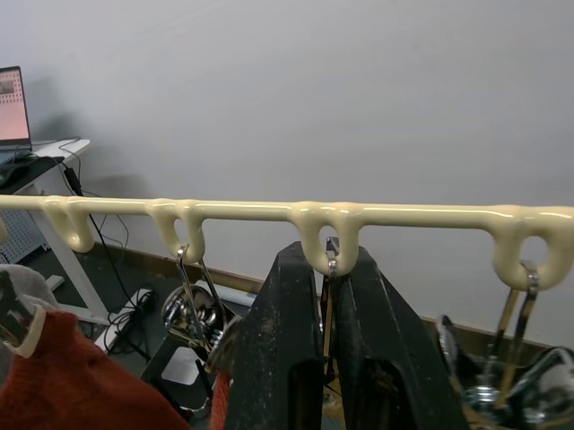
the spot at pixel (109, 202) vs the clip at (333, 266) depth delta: 2.3 centimeters.
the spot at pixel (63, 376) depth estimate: 16.6 centimeters.
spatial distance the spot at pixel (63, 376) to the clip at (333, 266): 16.2 centimeters.
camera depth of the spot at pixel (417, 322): 6.8 centimeters.
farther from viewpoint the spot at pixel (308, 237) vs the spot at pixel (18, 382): The spot at pixel (18, 382).
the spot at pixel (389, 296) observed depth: 7.2 centimeters.
